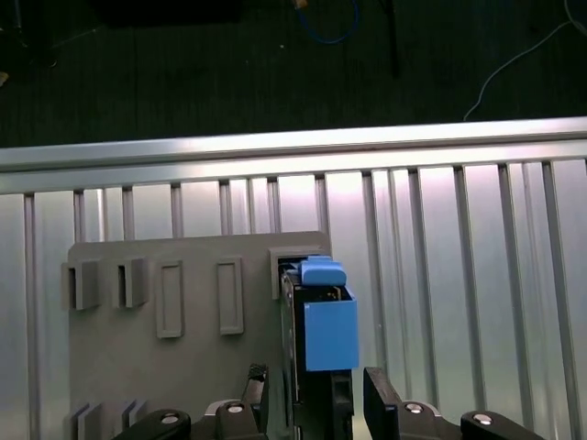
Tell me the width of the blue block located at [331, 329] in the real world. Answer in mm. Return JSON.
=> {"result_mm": 20}
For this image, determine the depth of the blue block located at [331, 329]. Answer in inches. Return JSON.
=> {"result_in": 5.5}
